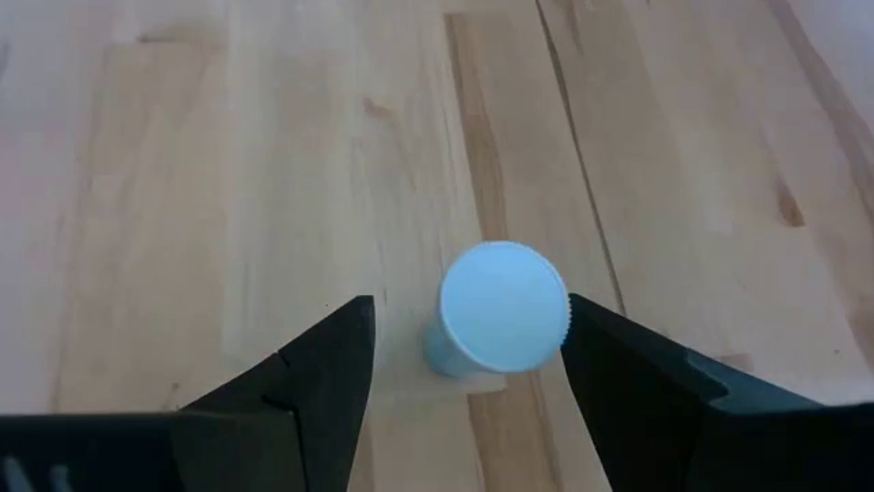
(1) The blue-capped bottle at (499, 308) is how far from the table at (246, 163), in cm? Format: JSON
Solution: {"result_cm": 11.4}
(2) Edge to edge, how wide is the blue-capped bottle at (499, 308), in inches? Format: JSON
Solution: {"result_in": 1.0}
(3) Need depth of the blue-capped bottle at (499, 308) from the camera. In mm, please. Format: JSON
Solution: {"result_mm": 86}
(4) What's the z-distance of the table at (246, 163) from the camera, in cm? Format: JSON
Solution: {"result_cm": 15.7}
